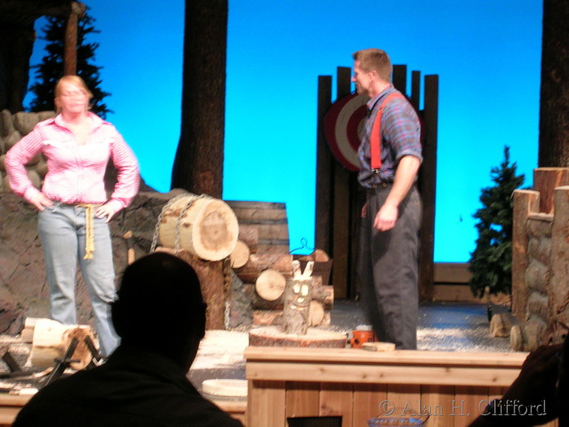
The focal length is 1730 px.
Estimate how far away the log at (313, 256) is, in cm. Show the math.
Opposite edges: (296, 255), (329, 259)
Physical size ≈ 23.3 cm
Size in pixels = sqrt((329 - 296)^2 + (259 - 255)^2) = 33 px
Distance from the camera = focal length * physical size / size in pixels = 1730 * 23.3 / 33 = 1221.5 cm
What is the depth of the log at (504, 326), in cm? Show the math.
Opposite edges: (489, 322), (519, 322)
Physical size ≈ 19.8 cm
Size in pixels = 519 - 489 = 30 px
Distance from the camera = focal length * physical size / size in pixels = 1730 * 19.8 / 30 = 1141.8 cm
